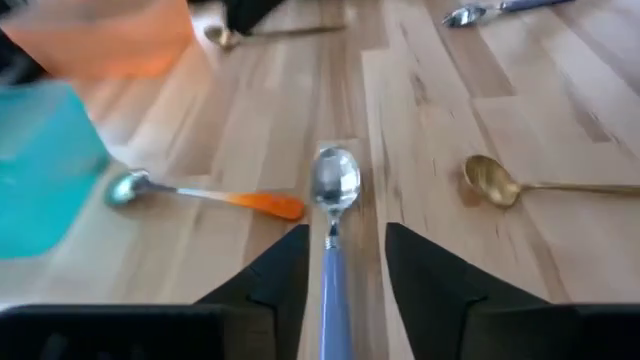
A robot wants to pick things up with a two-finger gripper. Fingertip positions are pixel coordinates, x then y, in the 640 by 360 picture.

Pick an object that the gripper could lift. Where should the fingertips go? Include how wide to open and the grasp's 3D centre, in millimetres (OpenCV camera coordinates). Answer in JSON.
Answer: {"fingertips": [[458, 213], [500, 148]], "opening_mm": 70, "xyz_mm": [109, -3, 222]}

